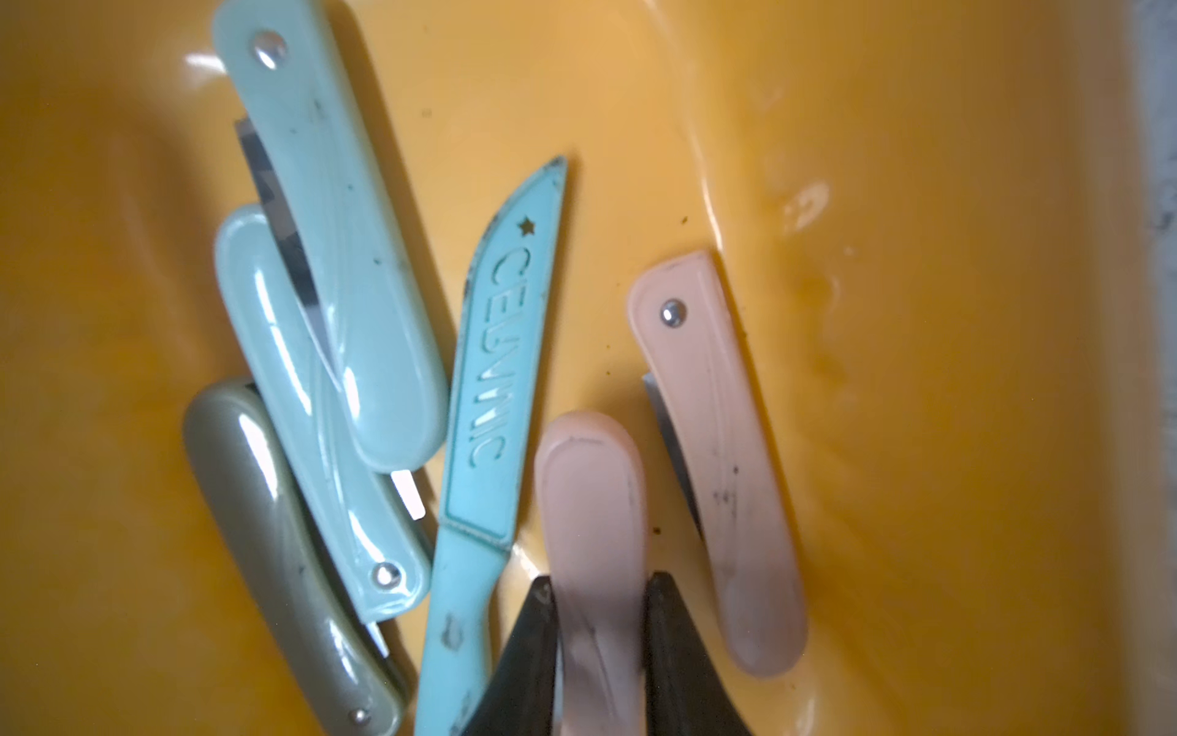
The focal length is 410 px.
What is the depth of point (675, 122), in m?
0.093
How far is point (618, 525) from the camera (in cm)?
8.1
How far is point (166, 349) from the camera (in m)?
0.098
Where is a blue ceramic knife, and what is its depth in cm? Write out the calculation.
Pixel: (509, 279)
Edges: (447, 440), (525, 451)
Apparent size = √((525 − 447)² + (451 − 440)²) = 79 px
Physical size ≈ 1.9 cm
Distance = focal length × physical size / apparent size = 410 × 1.9 / 79 = 9.9 cm
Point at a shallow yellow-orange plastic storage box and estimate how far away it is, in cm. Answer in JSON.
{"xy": [684, 95], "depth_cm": 9.3}
